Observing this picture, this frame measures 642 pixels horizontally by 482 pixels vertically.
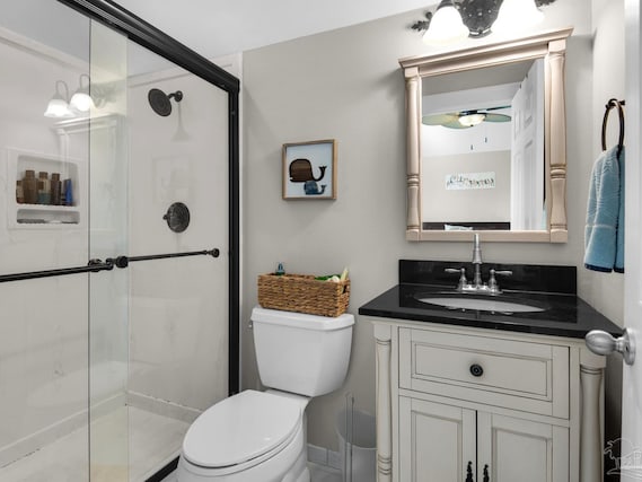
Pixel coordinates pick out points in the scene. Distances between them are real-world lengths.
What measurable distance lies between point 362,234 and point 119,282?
1046mm

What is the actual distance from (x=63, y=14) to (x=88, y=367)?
3.88 ft

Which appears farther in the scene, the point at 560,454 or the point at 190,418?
the point at 190,418

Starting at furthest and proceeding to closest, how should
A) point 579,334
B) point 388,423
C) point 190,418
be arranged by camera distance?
point 190,418
point 388,423
point 579,334

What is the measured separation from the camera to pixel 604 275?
4.37 feet

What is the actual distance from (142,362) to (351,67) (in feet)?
5.35

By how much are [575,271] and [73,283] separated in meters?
1.84

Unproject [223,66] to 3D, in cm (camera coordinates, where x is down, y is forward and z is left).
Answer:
(-96, 213, 53)

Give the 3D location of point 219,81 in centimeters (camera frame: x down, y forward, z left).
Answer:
(-81, 196, 52)

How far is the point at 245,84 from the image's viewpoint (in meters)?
2.11

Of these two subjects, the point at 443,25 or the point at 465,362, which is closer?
the point at 465,362

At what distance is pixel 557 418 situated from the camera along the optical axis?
108 cm

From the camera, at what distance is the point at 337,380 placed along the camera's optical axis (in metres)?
1.77

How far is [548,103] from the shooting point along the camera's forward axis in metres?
1.50

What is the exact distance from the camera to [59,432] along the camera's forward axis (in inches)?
53.0

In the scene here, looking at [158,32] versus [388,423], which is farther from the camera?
[158,32]

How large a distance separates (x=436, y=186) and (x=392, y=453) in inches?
41.2

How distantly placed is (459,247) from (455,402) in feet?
2.22

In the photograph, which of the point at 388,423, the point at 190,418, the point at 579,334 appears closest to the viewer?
the point at 579,334

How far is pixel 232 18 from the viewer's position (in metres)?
1.80

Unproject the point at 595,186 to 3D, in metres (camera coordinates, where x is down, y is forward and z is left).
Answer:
(-0.14, 1.01, -0.70)

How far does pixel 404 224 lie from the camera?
174cm

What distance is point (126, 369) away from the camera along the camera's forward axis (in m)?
1.50
